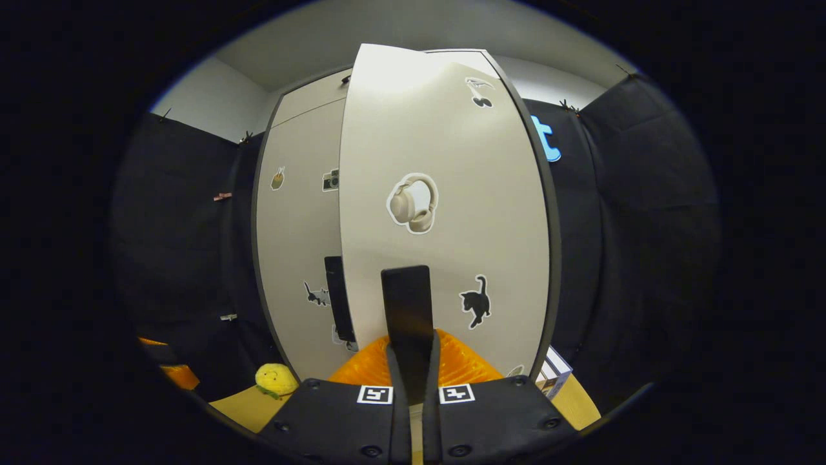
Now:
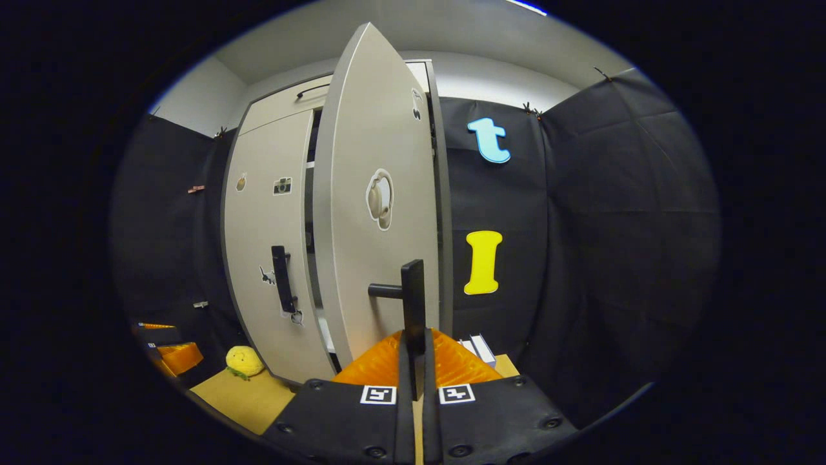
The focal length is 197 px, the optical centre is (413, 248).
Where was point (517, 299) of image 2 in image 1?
[572, 300]
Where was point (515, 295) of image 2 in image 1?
[570, 296]
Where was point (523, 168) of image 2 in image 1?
[573, 167]
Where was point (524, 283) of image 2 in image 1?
[579, 286]
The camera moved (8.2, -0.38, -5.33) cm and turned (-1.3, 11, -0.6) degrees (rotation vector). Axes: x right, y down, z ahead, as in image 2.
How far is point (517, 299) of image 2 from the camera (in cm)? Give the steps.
In image 1: (572, 300)
Lens distortion: too large to triangulate
Depth by eye ~ 72.9 cm
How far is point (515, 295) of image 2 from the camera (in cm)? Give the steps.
In image 1: (570, 296)
Lens distortion: too large to triangulate
Depth by eye ~ 72.7 cm
